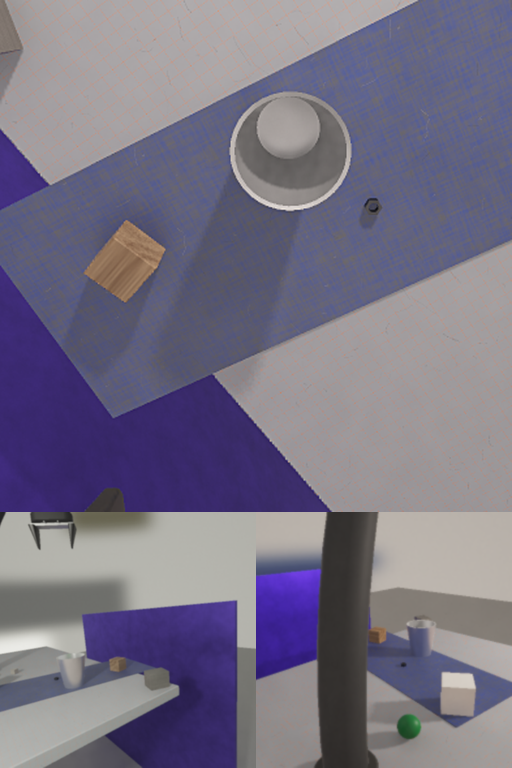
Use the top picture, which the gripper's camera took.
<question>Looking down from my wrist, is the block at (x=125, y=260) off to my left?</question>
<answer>Yes</answer>
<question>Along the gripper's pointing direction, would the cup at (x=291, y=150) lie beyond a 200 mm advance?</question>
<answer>Yes</answer>
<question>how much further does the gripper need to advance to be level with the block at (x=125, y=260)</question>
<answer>34 cm</answer>
